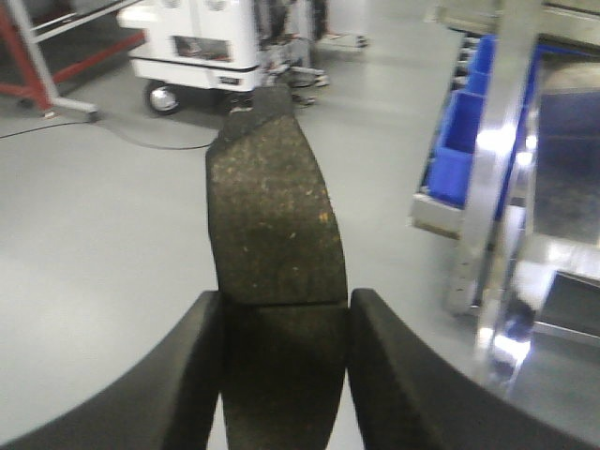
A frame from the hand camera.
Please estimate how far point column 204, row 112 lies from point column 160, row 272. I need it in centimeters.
roughly 113.3 cm

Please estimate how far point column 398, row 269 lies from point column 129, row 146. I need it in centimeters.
roughly 139.3 cm

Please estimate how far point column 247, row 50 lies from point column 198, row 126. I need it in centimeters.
roughly 50.9 cm

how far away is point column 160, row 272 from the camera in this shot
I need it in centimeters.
Around 153.7 cm.

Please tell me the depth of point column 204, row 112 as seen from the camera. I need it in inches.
The camera is 95.2 in from point column 204, row 112.

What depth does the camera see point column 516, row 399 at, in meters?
1.115 m from the camera.

